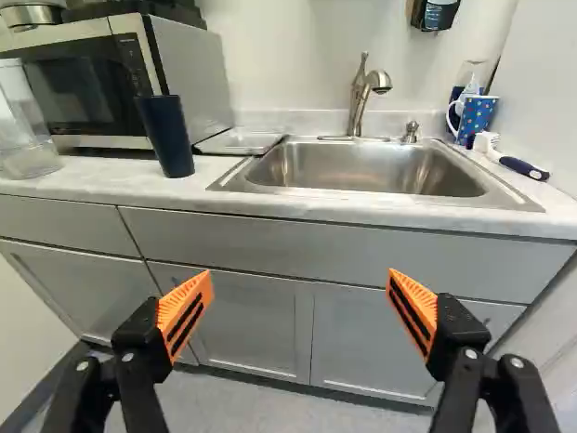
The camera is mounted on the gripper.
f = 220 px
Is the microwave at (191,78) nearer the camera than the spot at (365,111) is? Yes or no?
yes
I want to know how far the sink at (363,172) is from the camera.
about 80.9 centimeters
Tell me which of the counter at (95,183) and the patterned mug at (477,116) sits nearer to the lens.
the counter
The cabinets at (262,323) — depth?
about 64.0 centimeters
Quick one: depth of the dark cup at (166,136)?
about 48.6 centimeters
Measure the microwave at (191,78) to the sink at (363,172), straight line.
about 61.7 centimeters
